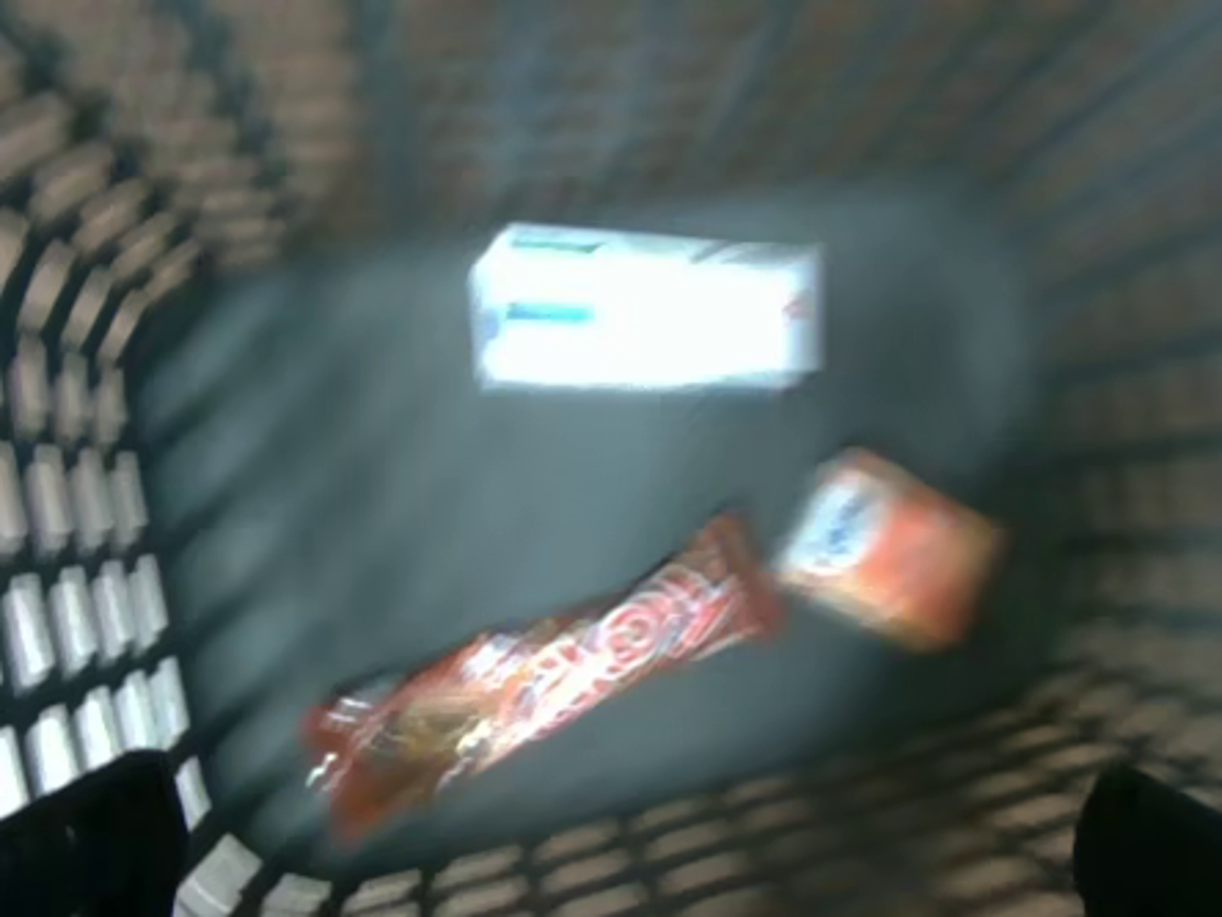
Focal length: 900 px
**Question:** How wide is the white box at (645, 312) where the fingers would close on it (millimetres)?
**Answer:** 63 mm.

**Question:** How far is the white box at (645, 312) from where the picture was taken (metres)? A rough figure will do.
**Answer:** 0.35 m.

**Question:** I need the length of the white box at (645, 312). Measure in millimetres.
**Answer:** 143 mm.

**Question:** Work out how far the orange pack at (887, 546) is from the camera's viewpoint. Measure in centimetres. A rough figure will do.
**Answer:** 36 cm.

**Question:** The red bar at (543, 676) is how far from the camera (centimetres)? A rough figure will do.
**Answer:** 33 cm.

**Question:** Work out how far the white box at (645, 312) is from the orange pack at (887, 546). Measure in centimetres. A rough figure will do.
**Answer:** 13 cm.

